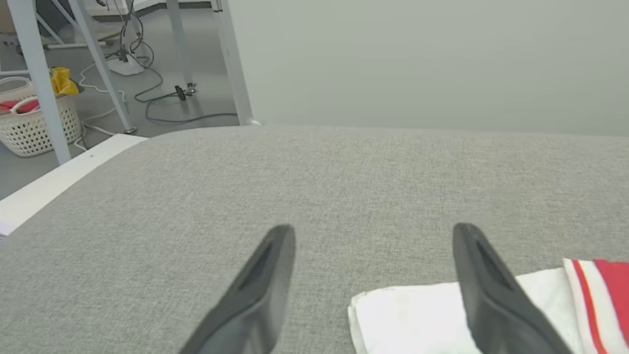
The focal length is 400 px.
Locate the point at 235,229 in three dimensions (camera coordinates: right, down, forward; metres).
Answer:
(-0.054, 0.036, 0.279)

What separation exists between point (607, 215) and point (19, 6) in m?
1.099

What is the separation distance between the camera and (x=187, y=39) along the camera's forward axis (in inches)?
90.71

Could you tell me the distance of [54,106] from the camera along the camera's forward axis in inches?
39.52

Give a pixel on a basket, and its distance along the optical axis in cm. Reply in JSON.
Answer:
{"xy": [27, 118], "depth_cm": 122.0}

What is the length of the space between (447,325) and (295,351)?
75 millimetres

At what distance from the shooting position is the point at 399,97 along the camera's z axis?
62.0 centimetres

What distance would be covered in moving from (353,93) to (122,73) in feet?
5.196

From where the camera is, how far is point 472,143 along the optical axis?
35.4 centimetres

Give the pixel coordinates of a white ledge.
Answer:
(47, 192)

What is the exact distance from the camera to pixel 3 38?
220.6 centimetres

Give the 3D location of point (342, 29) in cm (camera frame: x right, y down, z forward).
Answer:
(4.2, -21.3, 59.3)

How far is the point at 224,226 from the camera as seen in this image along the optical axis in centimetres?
28.3

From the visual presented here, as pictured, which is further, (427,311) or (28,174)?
(28,174)

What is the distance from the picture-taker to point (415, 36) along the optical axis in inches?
22.19

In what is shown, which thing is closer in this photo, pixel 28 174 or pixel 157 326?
pixel 157 326

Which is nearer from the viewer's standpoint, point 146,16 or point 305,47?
point 305,47

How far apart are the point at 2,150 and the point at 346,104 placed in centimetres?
124.5

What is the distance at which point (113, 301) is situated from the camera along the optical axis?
0.787 ft
